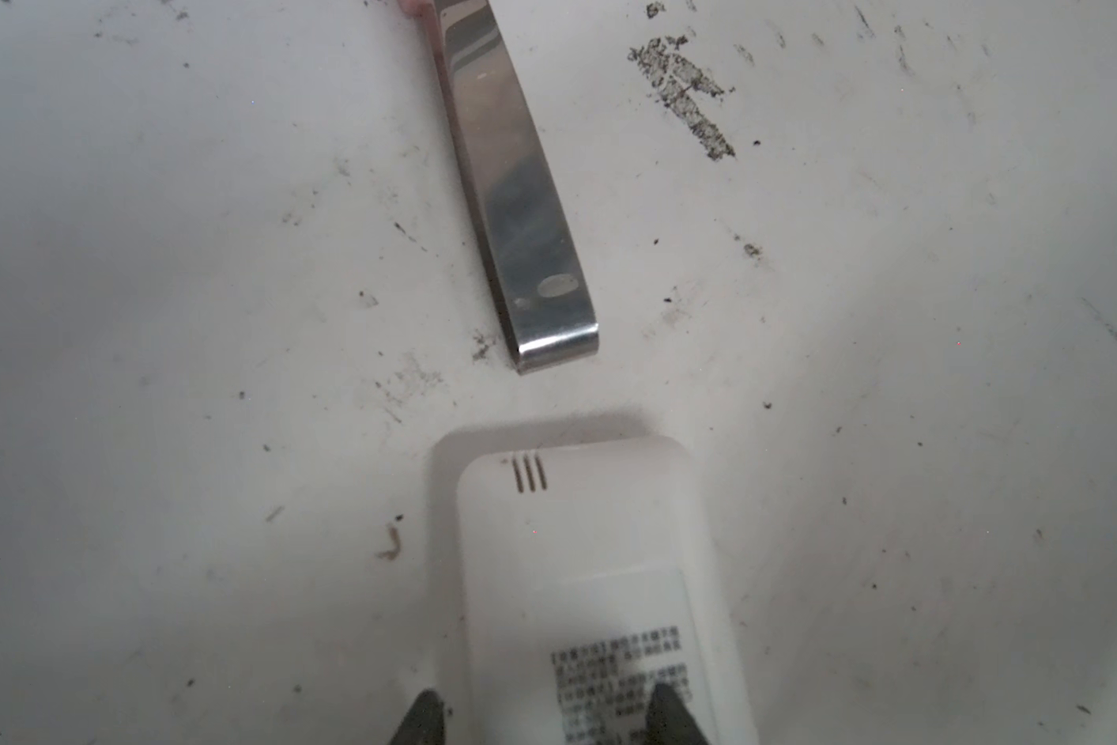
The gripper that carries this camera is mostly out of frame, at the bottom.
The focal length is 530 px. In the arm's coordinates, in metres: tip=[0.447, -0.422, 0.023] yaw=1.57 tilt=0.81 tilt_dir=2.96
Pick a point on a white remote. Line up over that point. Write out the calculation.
White remote: pixel (589, 602)
Going straight down, the gripper lands at: (535, 714)
Gap right in the image ≈ 0.011 m
Gap up in the image ≈ 0.017 m
Image right, in the arm's axes = (cos(yaw), sin(yaw)) = (cos(1.57), sin(1.57)) = (0.001, 1.000)
Image up, in the arm's axes = (-sin(yaw), cos(yaw)) = (-1.000, 0.001)
Move = gap right × image right + gap up × image up = 0.011 × (0.001, 1.000) + 0.017 × (-1.000, 0.001) = (-0.017, 0.011) m
Goal = tip + move = (0.447, -0.422) + (-0.017, 0.011) = (0.430, -0.411) m
Distance to move = √((-0.017)² + 0.011²) = 0.02025 m
Lined up before the move (within 0.02 m)? 0.02025 ≥ 0.02, so no
